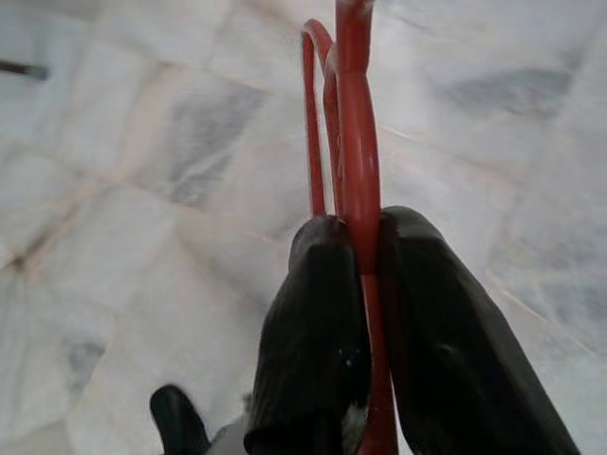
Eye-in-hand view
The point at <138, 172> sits 75 centimeters from the camera.
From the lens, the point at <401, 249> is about 7 centimeters away.
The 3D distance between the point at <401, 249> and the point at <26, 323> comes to 90 centimeters.
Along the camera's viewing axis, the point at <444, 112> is 65 centimeters out.
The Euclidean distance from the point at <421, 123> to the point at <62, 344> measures 77 centimeters.
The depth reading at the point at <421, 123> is 65 centimeters.
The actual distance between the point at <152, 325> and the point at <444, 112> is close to 64 centimeters.
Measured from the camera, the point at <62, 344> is 72 centimeters away.
